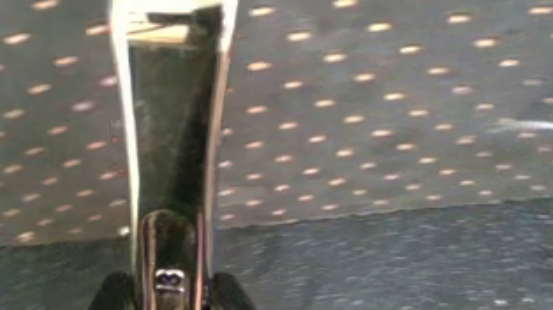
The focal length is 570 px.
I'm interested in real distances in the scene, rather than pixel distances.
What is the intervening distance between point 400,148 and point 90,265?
0.164m

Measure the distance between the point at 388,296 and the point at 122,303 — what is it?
9.15 inches

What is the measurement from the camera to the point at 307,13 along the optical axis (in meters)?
0.180

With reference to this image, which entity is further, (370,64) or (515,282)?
(515,282)

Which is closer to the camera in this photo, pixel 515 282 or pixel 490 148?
pixel 490 148

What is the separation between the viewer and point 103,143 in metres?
0.224

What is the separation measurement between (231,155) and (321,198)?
6.6cm

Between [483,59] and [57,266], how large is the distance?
222mm

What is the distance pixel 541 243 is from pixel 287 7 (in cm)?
20.8

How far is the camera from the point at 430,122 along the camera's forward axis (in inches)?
9.78

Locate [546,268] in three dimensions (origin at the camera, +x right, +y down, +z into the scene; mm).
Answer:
(127, 53, 314)

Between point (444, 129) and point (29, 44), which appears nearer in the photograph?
point (29, 44)

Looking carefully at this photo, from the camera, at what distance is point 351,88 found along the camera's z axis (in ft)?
0.720

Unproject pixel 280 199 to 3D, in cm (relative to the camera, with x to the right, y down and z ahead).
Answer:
(0.1, 2.2, 29.1)

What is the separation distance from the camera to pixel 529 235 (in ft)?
1.054

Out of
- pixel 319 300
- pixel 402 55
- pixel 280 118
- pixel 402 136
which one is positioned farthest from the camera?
pixel 319 300

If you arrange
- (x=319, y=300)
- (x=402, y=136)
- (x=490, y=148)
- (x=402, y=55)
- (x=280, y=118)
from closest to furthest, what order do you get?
(x=402, y=55)
(x=280, y=118)
(x=402, y=136)
(x=490, y=148)
(x=319, y=300)

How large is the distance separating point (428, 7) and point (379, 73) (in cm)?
3.2

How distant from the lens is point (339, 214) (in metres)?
0.315

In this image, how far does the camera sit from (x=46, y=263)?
0.292 metres

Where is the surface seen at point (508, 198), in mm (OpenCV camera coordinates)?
(115, 21, 325)

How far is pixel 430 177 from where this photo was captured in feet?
0.959

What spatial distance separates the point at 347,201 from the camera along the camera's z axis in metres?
0.304
